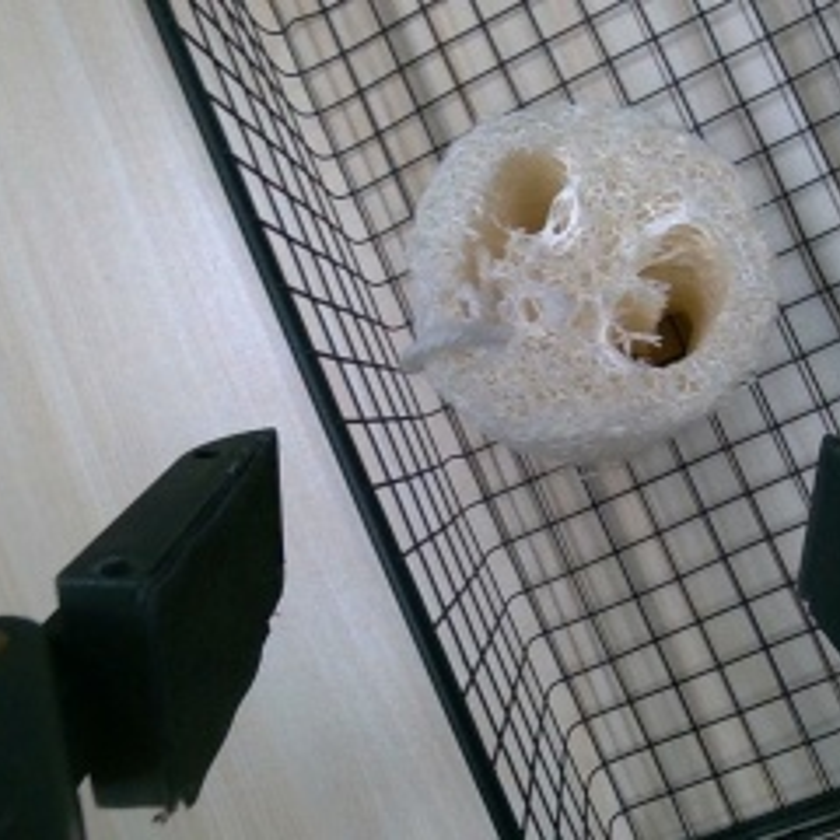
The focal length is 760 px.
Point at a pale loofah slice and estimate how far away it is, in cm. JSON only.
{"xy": [589, 285], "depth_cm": 12.2}
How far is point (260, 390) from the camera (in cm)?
21.8
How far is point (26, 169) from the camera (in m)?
0.23
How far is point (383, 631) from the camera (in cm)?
21.4
